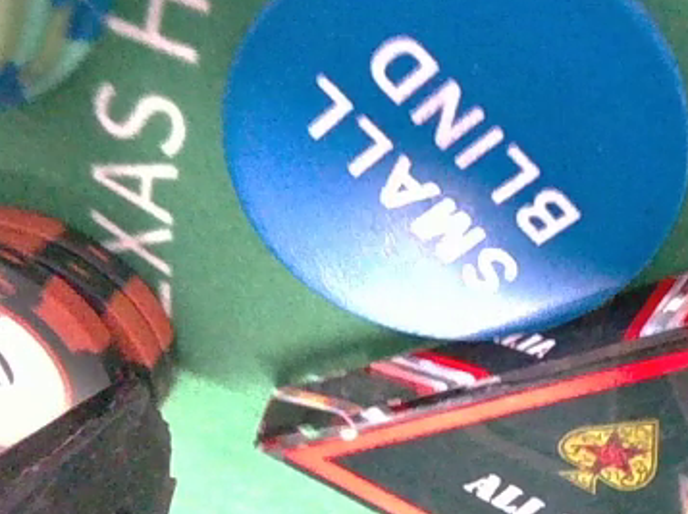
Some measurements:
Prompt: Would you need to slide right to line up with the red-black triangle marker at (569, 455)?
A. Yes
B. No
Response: A. Yes

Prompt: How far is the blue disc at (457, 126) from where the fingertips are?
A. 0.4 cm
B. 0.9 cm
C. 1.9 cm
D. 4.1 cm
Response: D. 4.1 cm

